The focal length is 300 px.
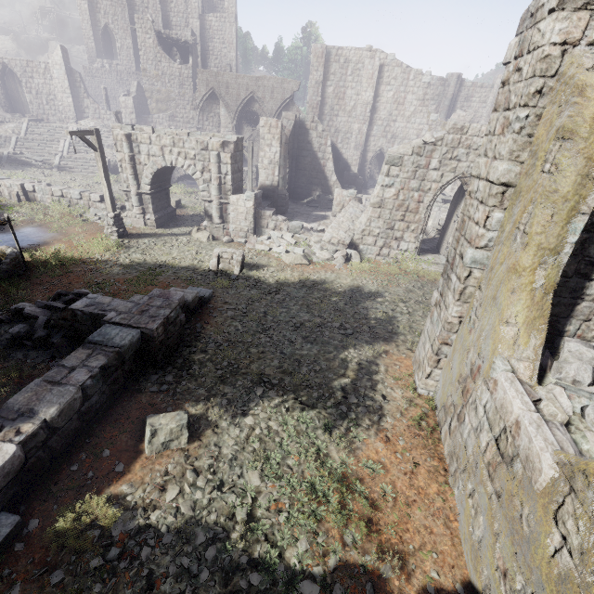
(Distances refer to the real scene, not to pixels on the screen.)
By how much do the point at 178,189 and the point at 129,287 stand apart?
16.7 m

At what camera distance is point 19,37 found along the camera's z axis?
52594 millimetres

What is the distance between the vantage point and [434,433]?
610cm

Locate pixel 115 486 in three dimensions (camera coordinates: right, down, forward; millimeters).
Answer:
(-2892, 3026, 4734)

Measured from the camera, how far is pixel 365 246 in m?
15.2

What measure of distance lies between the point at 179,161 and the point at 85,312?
10.6 meters

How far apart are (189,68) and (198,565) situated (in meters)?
47.7

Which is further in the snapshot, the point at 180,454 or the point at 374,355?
the point at 374,355

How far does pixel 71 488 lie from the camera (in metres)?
4.62

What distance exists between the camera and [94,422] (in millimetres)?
5680

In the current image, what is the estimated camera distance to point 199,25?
138 feet

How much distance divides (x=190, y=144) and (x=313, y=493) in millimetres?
15427

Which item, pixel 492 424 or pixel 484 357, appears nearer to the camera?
pixel 492 424

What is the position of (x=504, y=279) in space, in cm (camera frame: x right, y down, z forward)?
(327, -27, 469)

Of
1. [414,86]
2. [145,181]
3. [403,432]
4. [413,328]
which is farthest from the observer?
[414,86]

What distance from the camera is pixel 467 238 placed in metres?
5.74

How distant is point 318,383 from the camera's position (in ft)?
23.2

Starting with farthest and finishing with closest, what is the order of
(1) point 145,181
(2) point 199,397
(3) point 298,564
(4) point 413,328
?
(1) point 145,181
(4) point 413,328
(2) point 199,397
(3) point 298,564

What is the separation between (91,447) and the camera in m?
5.26

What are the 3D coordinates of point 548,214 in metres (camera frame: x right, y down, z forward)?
(3.43, -1.12, 4.04)

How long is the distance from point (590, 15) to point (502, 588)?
7.10 meters

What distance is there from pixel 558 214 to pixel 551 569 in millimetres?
4030

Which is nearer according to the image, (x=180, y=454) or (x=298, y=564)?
(x=298, y=564)
